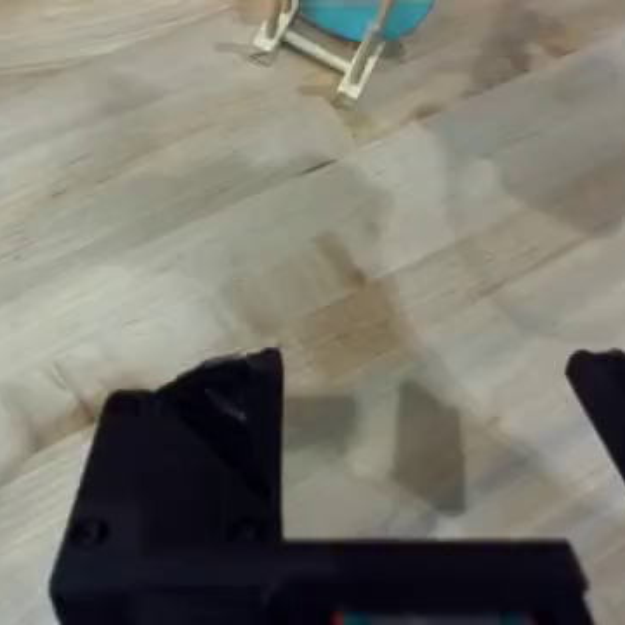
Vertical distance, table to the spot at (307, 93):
0.0in
